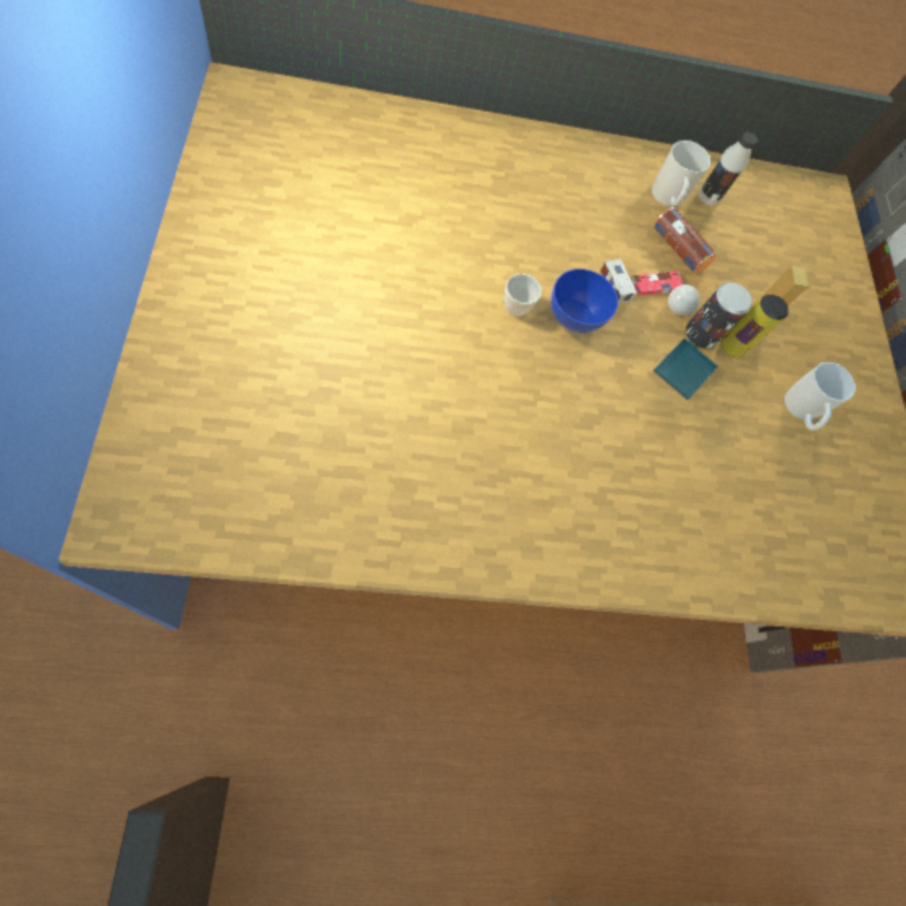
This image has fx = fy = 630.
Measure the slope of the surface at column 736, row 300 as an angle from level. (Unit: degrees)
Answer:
1
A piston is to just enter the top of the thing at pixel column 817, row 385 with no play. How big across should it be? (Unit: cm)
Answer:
7
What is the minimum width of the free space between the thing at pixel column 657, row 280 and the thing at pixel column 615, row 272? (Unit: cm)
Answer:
2
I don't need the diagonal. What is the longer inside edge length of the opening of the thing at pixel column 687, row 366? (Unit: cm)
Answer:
9
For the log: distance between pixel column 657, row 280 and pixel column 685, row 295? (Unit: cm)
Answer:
8
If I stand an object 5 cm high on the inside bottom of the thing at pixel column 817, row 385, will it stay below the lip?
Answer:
Yes.
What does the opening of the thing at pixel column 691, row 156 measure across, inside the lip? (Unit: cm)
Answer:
8
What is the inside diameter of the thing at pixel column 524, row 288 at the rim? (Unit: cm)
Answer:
6
